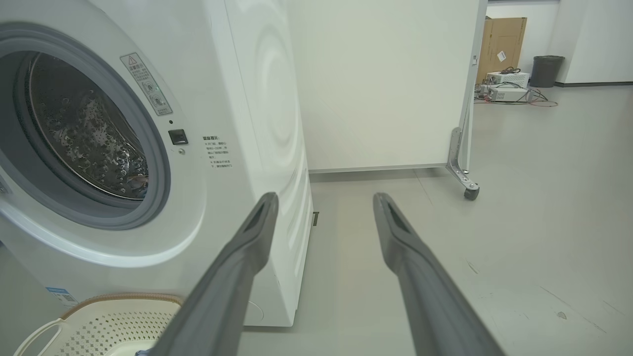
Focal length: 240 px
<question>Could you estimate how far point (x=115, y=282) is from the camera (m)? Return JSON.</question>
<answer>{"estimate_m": 0.513}</answer>
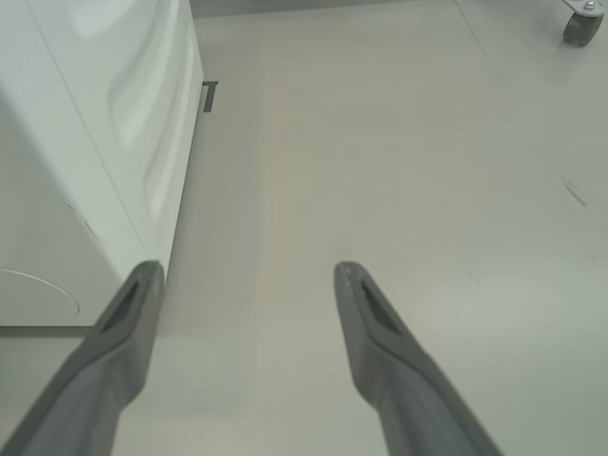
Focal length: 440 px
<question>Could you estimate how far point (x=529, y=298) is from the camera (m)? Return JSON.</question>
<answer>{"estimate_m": 0.479}</answer>
